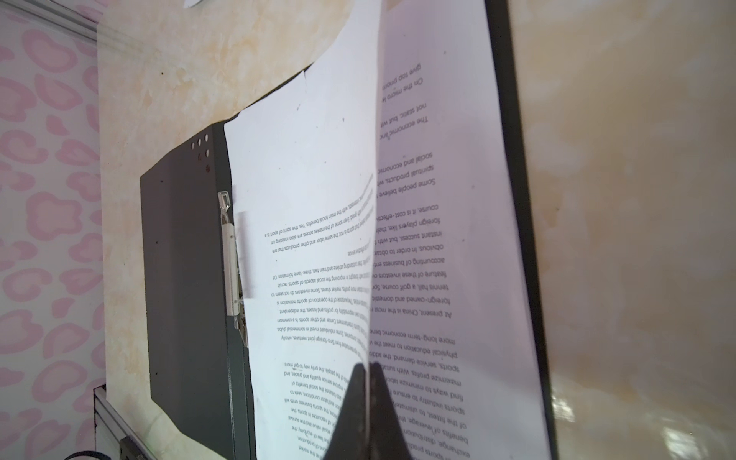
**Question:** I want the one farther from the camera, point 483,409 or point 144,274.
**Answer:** Point 144,274

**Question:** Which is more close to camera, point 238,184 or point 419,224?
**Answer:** Point 419,224

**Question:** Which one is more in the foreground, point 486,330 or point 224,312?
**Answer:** Point 486,330

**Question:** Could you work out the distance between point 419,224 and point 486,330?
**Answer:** 5.7 centimeters

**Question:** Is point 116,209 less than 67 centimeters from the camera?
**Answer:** Yes

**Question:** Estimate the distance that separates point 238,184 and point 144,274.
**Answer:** 27.3 centimeters

